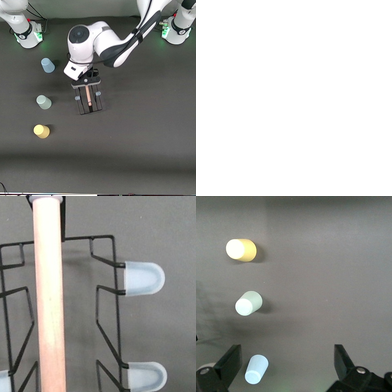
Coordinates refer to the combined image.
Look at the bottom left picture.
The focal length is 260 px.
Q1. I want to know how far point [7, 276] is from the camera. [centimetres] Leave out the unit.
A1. 35.1

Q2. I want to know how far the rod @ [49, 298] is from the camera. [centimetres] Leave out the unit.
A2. 12.8

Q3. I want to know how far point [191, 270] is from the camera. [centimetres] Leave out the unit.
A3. 38.8

